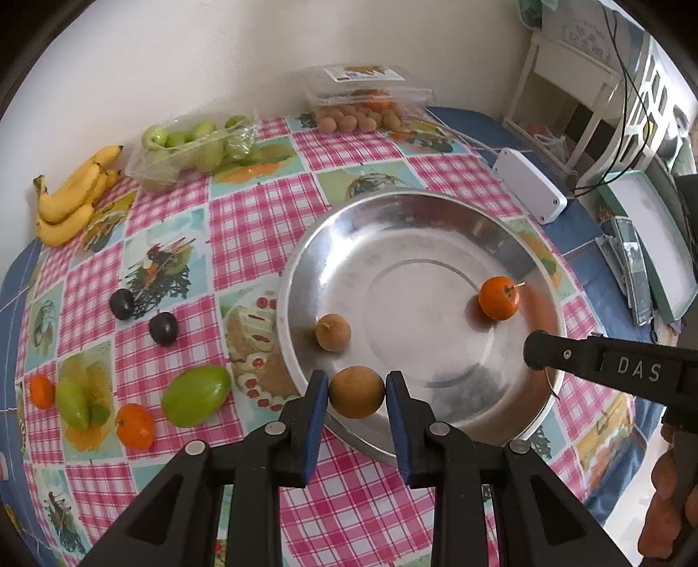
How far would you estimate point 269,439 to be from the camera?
2.73 inches

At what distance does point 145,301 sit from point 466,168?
0.42 meters

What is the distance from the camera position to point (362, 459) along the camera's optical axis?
163 millimetres

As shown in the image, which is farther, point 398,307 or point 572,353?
point 398,307

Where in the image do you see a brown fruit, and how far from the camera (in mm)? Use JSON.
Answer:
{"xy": [357, 391], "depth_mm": 111}

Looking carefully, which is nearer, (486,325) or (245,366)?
(245,366)

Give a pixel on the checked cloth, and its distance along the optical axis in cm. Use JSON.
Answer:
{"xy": [244, 218], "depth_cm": 24.9}

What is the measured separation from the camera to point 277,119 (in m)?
0.36

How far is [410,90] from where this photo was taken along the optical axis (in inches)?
10.77

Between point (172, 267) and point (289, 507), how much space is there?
23.7 cm

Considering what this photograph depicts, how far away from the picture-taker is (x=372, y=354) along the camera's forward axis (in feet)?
0.65

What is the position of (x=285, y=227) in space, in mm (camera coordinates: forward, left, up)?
(246, 66, 77)

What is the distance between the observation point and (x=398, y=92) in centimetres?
27.2

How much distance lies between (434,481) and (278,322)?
134 millimetres

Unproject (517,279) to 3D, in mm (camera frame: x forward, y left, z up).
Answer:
(223, -158, 26)

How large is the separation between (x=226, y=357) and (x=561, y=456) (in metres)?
0.30

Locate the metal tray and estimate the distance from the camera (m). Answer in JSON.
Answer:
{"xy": [306, 253], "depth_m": 0.198}

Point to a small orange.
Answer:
[135,426]

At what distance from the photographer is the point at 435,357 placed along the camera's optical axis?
0.20m

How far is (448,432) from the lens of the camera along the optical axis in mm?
72

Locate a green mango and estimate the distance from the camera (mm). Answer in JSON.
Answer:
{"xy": [196, 395], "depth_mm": 149}
